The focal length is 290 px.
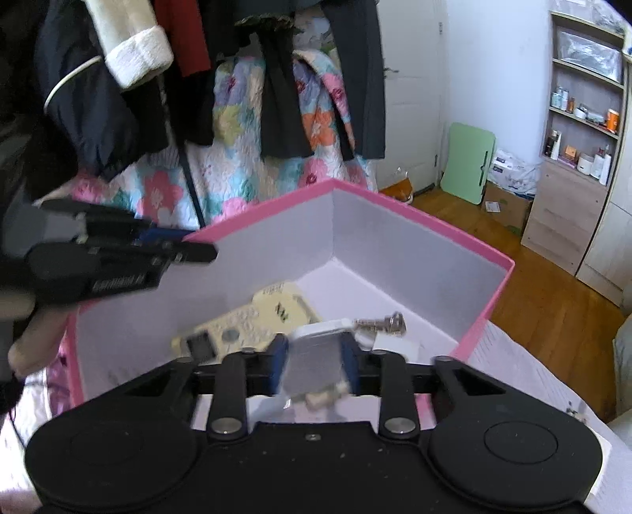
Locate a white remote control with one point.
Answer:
[316,356]

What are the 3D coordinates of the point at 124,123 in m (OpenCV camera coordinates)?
(-0.312, -0.255, 0.370)

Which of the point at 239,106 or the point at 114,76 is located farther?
the point at 239,106

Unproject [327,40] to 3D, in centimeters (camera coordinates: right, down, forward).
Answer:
(5.2, -79.7, 76.5)

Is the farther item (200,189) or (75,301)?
(200,189)

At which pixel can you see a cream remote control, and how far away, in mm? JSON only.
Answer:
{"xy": [253, 319], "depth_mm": 264}

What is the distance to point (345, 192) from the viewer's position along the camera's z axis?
304 millimetres

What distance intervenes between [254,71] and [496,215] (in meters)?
1.823

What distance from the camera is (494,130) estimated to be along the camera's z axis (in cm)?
163.6

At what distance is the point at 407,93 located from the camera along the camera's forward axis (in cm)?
155.4

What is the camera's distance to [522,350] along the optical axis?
24.3 centimetres

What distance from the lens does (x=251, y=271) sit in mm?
296

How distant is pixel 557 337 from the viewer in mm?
1035

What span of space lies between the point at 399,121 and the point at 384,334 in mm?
1780

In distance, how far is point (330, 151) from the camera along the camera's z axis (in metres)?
0.991

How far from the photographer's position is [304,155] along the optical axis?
88.6 centimetres

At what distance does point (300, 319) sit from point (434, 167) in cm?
231.4

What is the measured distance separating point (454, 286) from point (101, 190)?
31.68 inches

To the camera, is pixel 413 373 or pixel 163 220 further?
pixel 163 220
